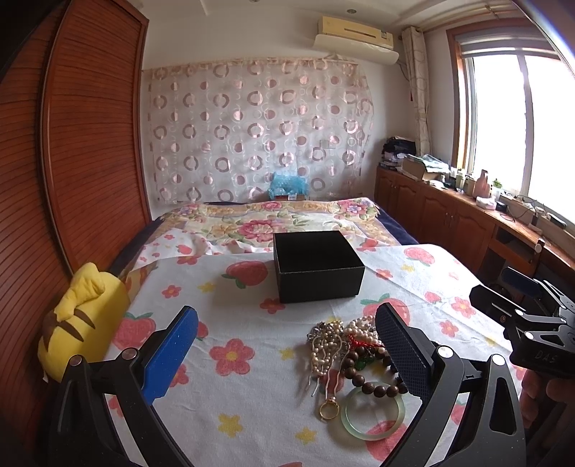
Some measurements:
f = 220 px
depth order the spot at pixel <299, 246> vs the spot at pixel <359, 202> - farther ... The spot at pixel <359, 202>.
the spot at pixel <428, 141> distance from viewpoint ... 1.71 m.
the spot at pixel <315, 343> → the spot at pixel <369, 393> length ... 0.09 m.
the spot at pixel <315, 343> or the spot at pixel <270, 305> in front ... The spot at pixel <315, 343>.
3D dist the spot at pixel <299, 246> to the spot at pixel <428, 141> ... 2.16 m.
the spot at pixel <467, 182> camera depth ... 1.32 m.
